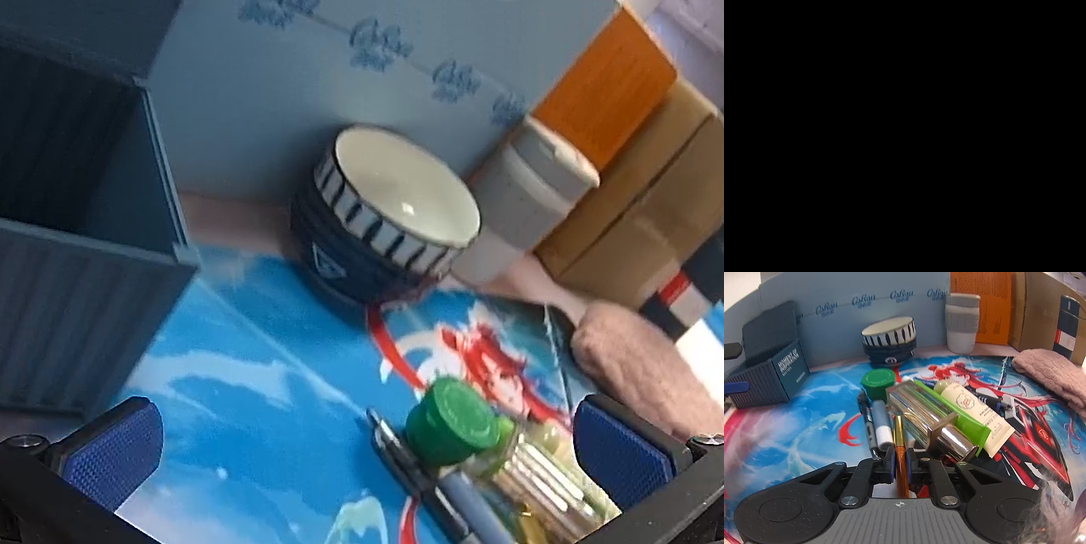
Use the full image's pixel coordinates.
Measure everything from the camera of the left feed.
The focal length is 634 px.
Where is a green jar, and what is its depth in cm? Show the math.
Pixel: (454, 423)
Edges: (423, 465), (483, 398)
Span in the image = sqrt((483 - 423)**2 + (465 - 398)**2) = 90 px
True span ~ 4.9 cm
Distance = focal length * true span / span in the image = 634 * 4.9 / 90 = 34.5 cm
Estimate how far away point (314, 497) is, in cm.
27.6
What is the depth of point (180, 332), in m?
0.300
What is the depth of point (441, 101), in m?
0.457
